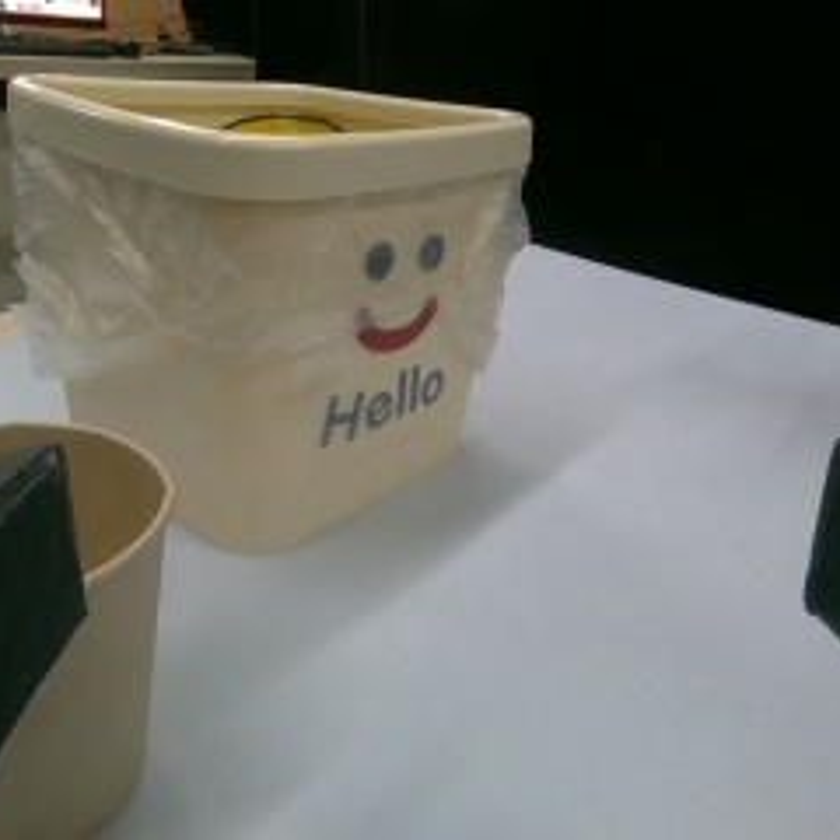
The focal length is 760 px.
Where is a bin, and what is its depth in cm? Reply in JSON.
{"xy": [271, 229], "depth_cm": 21.7}
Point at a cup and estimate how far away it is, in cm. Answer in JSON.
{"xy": [54, 792], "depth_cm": 16.4}
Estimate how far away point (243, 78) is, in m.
1.642
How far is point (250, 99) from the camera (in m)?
0.371
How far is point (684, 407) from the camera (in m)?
0.425
